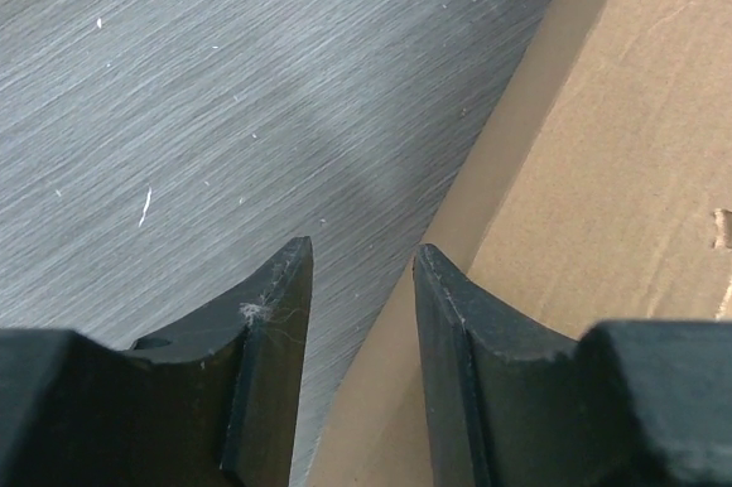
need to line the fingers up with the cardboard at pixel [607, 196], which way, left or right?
Hmm, right.
